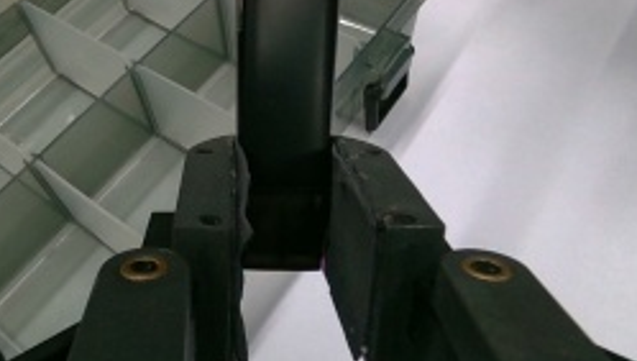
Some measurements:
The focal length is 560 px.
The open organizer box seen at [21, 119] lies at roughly 8.9 in from the camera.
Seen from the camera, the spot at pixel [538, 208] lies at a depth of 8.2 in.
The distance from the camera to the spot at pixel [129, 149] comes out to 8.3 in.
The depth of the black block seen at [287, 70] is 3.6 in.
